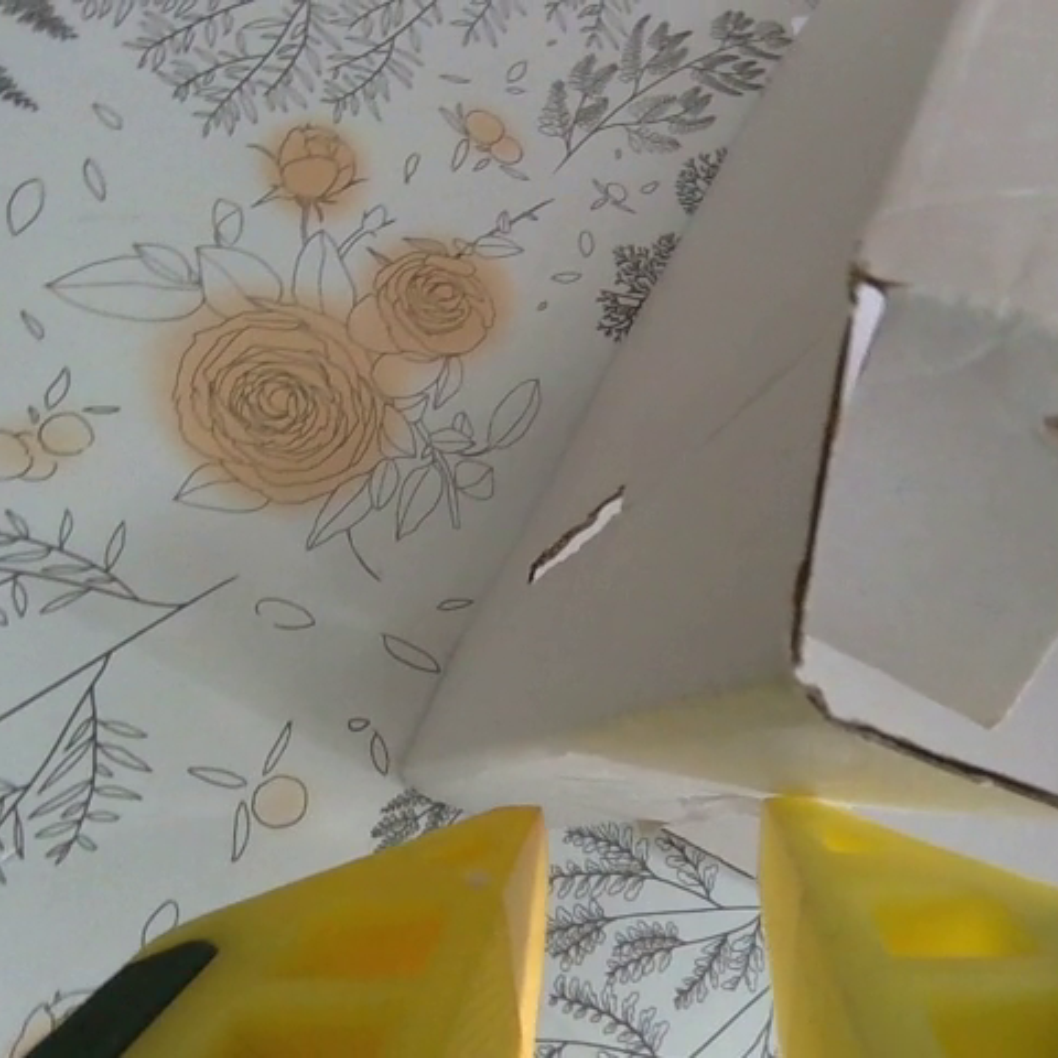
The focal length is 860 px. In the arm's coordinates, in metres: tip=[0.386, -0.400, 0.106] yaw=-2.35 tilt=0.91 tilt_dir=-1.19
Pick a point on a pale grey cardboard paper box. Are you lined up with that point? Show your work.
Pale grey cardboard paper box: at (1017, 170)
Spot straight below the gripper: (459, 849)
Offset right in the image ≈ 0.007 m
Offset up in the image ≈ 0.052 m
Image right, in the arm's axes = (cos(yaw), sin(yaw)) = (cos(-2.35), sin(-2.35)) = (-0.703, -0.711)
Image up, in the arm's axes = (-sin(yaw), cos(yaw)) = (0.711, -0.703)
Move = offset right × image right + offset up × image up = 0.007 × (-0.703, -0.711) + 0.052 × (0.711, -0.703) = (0.032, -0.042) m
Target = tip + move = (0.386, -0.400) + (0.032, -0.042) = (0.418, -0.442) m
Length of the move = √(0.032² + (-0.042)²) = 0.053 m
Lined up (within 0.02 m)? 0.053 ≥ 0.02, so no
